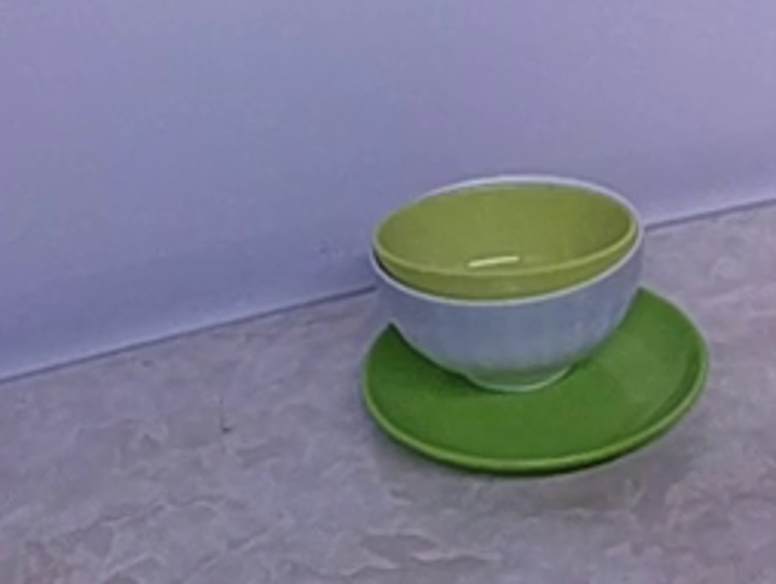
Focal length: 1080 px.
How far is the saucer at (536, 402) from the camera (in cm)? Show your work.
Physical span ~ 14.3 cm
Edge pixels: (370, 416), (705, 367)
Span in the image = sqrt((705 - 370)**2 + (416 - 367)**2) = 339 px
Depth = focal length * physical span / span in the image = 1080 * 14.3 / 339 = 45.6 cm
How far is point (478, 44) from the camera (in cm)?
55.3
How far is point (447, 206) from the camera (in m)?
0.496
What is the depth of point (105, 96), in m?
0.513
